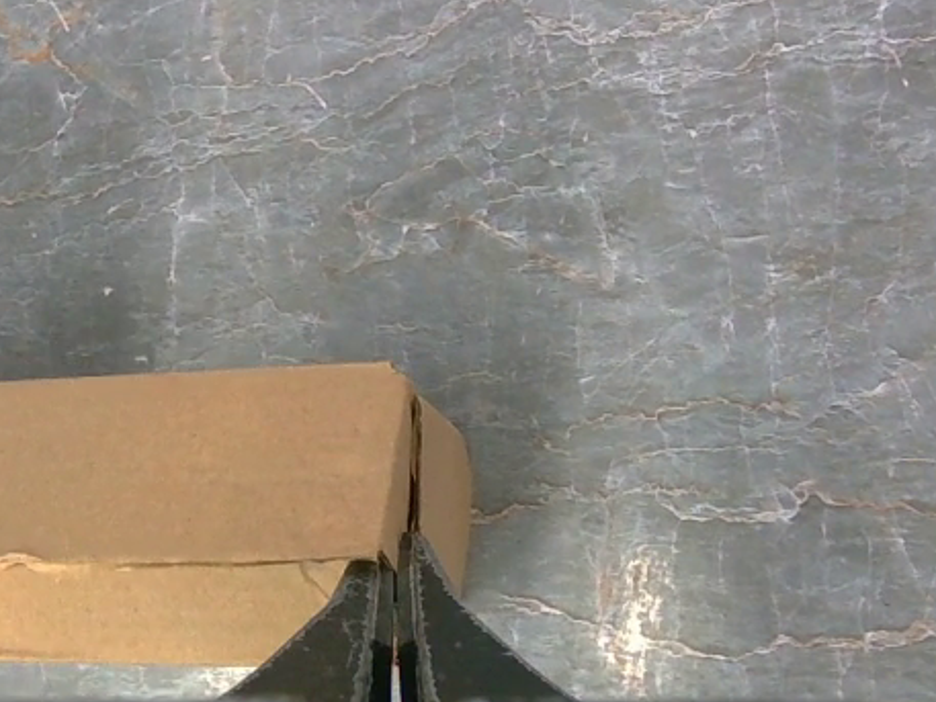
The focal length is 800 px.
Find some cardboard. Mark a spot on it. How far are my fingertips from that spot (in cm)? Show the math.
Where the fingertips would meet: pixel (393, 558), depth ~ 14.9 cm
Cardboard: pixel (156, 518), depth ~ 13.4 cm
Forward = object depth - fingertip depth = 13.4 - 14.9 = -1.5 cm
Right of the fingertips ~ -4.0 cm
Down from the fingertips ~ -0.8 cm
Total distance = sqrt(forward**2 + right**2 + down**2) = sqrt((-1.5)**2 + (-4.0)**2 + (-0.8)**2) = 4.3 cm
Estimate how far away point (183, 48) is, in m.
0.263
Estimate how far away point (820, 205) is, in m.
0.230
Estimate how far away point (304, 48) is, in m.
0.256
